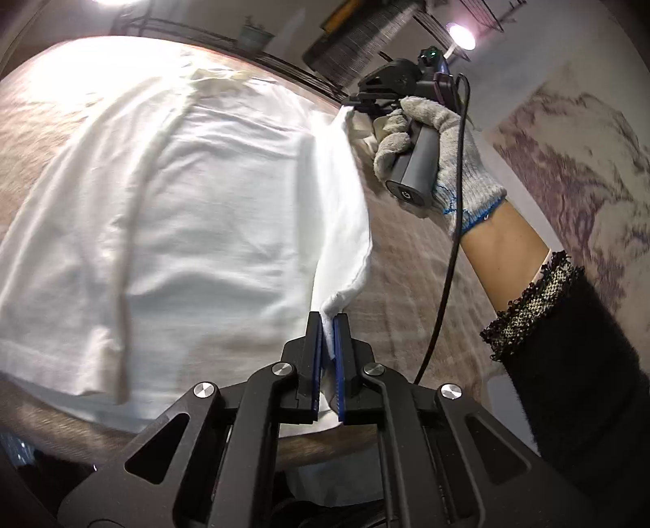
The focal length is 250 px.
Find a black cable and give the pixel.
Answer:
(451, 264)

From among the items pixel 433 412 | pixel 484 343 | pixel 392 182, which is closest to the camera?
pixel 433 412

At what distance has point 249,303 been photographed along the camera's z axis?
15.1 centimetres

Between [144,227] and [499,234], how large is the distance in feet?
0.779

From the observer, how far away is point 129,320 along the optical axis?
0.326ft

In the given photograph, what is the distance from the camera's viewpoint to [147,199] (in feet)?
0.455

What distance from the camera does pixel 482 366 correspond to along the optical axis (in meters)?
0.302

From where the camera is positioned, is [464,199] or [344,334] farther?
[464,199]

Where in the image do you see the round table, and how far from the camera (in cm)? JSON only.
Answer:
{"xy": [414, 293], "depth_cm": 28.2}

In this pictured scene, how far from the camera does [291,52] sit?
104.8cm

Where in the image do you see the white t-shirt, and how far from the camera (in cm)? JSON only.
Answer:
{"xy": [203, 211], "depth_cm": 16.5}

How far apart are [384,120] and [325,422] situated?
10.09 inches

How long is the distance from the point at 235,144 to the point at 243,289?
0.155m

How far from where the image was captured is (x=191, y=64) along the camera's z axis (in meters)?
0.272

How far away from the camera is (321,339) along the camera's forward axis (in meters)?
0.099

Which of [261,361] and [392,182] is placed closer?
[261,361]

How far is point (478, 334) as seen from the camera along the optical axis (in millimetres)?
343

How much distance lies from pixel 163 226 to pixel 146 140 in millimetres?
93

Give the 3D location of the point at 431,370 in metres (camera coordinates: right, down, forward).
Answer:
(0.109, 0.118, 0.225)

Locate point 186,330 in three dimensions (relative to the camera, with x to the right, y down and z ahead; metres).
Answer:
(-0.078, 0.041, 0.119)
